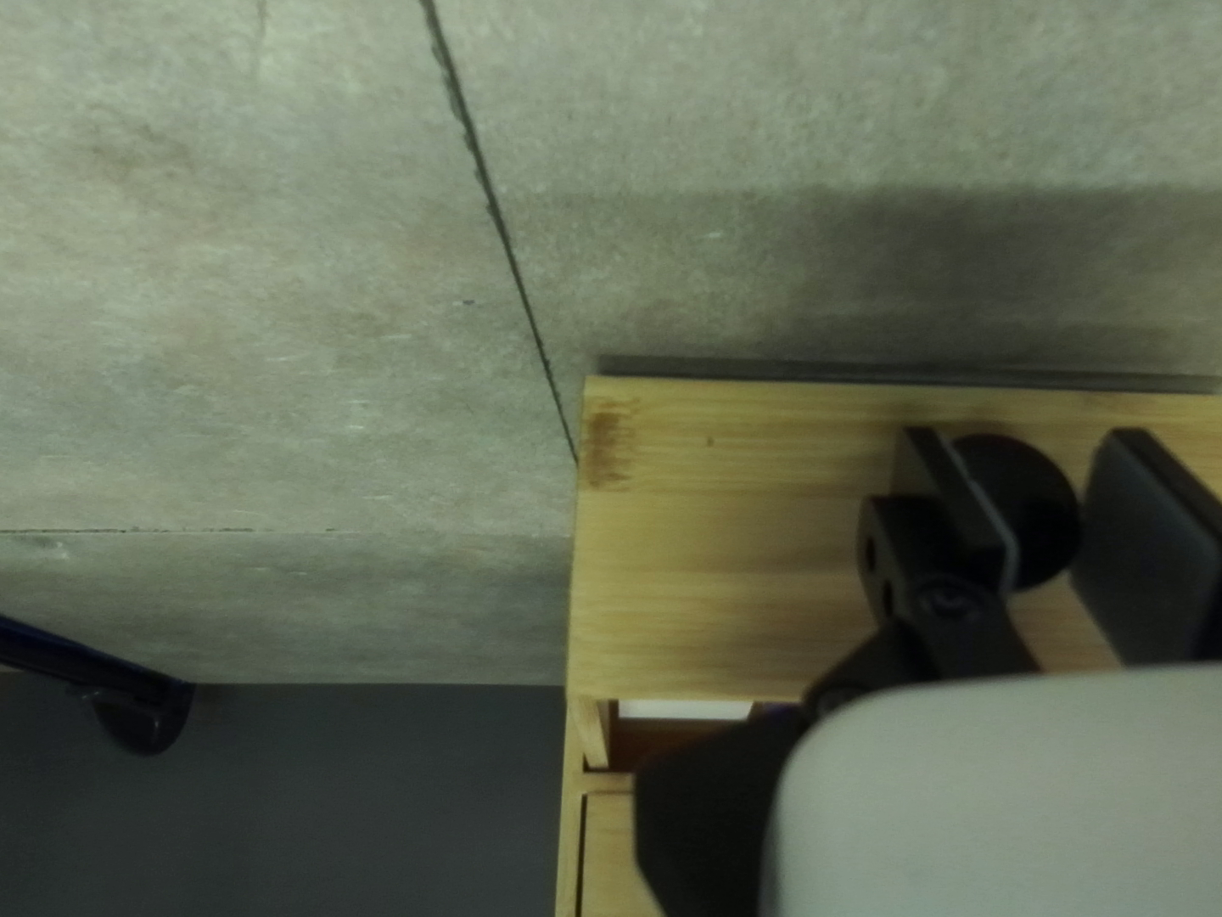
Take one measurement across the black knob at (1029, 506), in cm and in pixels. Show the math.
True size ~ 2.7 cm
Endpoints: (999, 434), (1058, 573)
Size in pixels = sqrt((1058 - 999)**2 + (573 - 434)**2) = 151 px
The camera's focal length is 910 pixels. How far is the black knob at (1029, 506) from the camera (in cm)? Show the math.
Depth = focal length * true size / size in pixels = 910 * 2.7 / 151 = 16.3 cm
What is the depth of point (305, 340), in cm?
20.3
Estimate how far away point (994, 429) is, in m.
0.196
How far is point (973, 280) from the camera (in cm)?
17.9
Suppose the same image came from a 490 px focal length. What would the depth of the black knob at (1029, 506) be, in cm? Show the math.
Depth = focal length * true size / size in pixels = 490 * 2.7 / 151 = 8.8 cm
